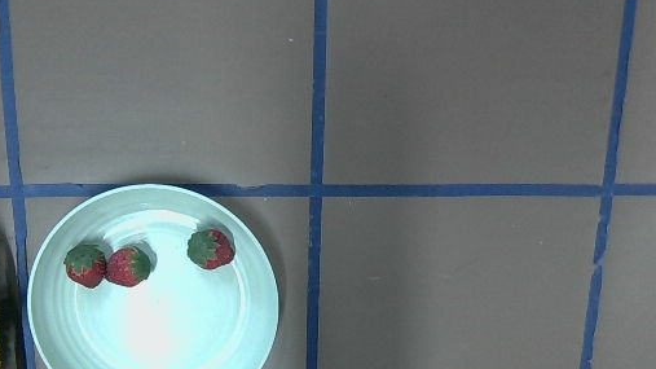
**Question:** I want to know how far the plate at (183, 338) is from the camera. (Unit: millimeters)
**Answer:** 503

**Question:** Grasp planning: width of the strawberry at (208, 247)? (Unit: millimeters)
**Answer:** 34

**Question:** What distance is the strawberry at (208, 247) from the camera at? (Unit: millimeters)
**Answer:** 462

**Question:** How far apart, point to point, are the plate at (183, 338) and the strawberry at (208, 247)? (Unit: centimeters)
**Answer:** 8.9

